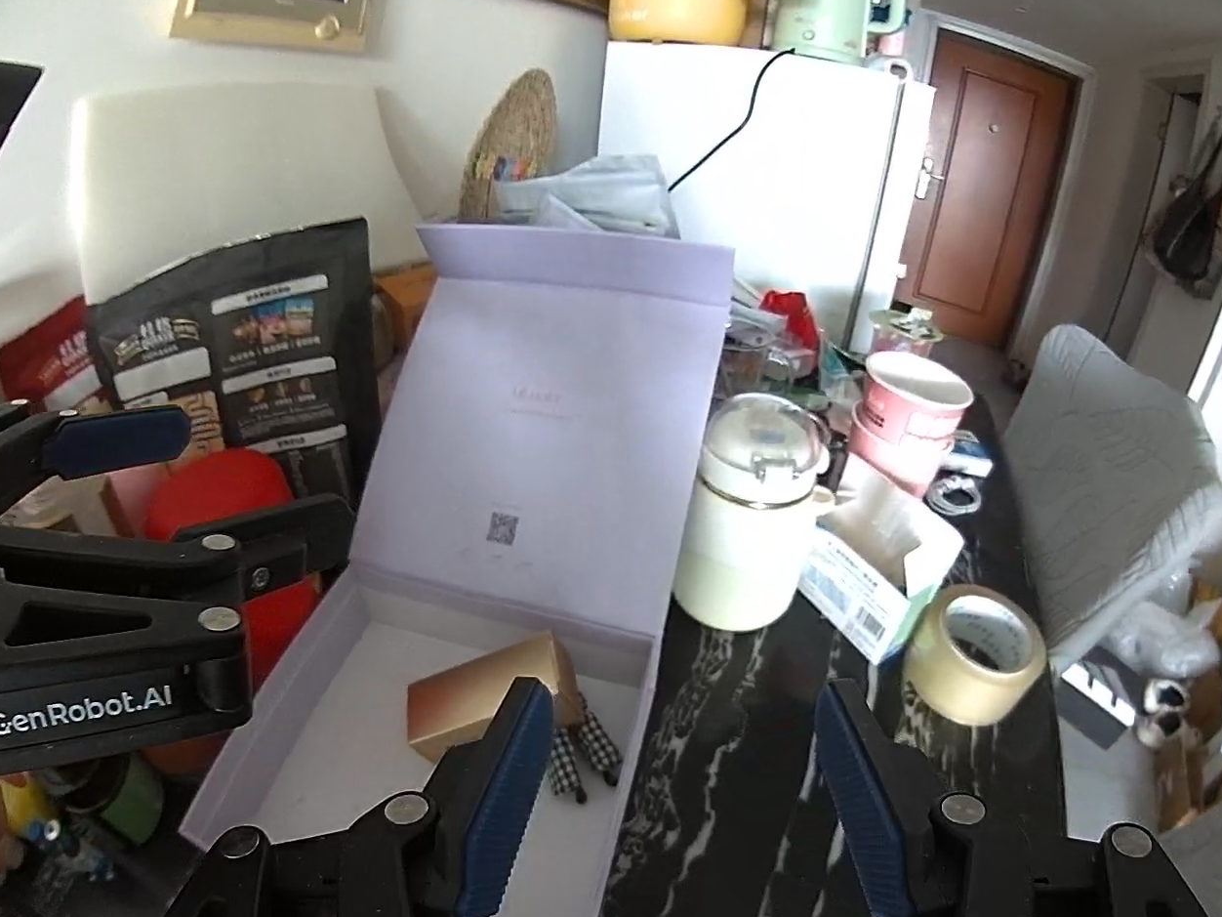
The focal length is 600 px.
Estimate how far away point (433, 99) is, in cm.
53.9
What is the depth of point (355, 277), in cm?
31.3
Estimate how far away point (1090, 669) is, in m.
1.248
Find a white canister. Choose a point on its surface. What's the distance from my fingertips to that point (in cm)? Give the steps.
Where the fingertips would meet: pixel (689, 697), depth ≈ 12.9 cm
White canister: pixel (758, 502), depth ≈ 36.7 cm
Forward = object depth − fingertip depth = 36.7 − 12.9 = 23.8 cm
Right of the fingertips ≈ 4.4 cm
Down from the fingertips ≈ -5.5 cm
Straight-line distance = √(forward² + right² + down²) = √(23.8² + 4.4² + (-5.5)²) = 24.8 cm
